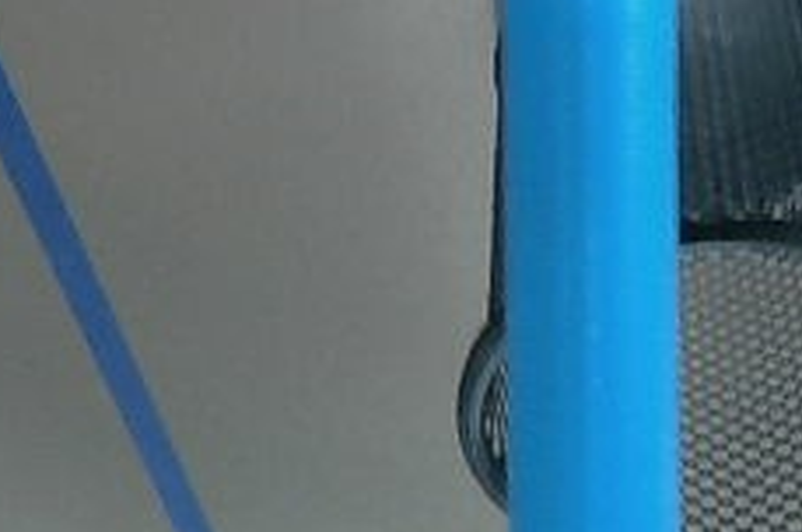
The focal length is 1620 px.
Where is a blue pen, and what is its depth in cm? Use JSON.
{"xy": [586, 71], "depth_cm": 11.9}
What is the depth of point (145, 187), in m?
0.368
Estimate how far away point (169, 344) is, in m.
0.402
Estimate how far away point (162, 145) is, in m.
0.360
